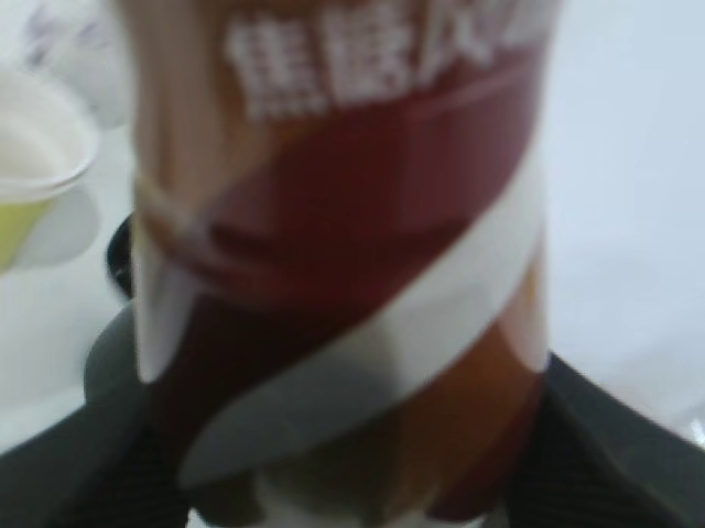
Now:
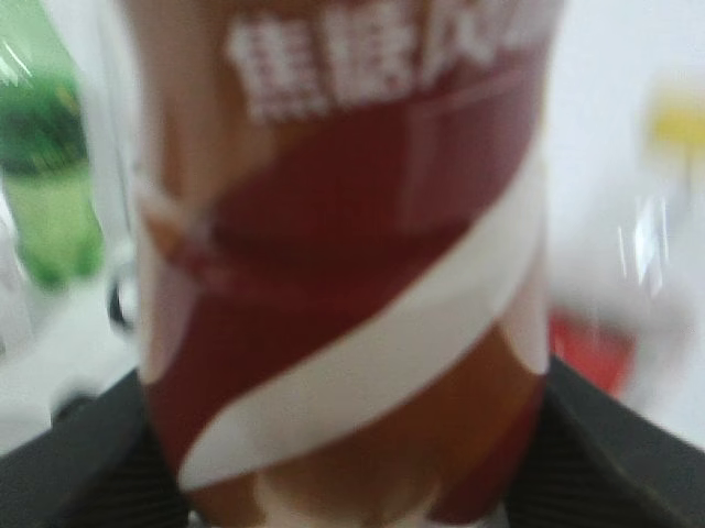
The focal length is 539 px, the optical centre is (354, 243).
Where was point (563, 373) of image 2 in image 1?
on the gripper
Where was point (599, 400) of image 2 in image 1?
on the gripper
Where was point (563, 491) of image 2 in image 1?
on the gripper
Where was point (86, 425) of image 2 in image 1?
on the gripper
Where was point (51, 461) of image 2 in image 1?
on the gripper
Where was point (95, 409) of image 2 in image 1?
on the gripper
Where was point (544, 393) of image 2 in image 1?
on the gripper
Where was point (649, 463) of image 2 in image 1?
on the gripper
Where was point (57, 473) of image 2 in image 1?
on the gripper
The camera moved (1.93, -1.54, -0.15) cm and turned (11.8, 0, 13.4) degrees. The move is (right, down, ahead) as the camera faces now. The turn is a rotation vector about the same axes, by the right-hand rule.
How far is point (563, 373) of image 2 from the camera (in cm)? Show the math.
Match in image 1: it moves with the camera, so can't triangulate
Depth ≈ 9.2 cm
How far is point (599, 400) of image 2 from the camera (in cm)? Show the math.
Match in image 1: it moves with the camera, so can't triangulate
Depth ≈ 8.3 cm
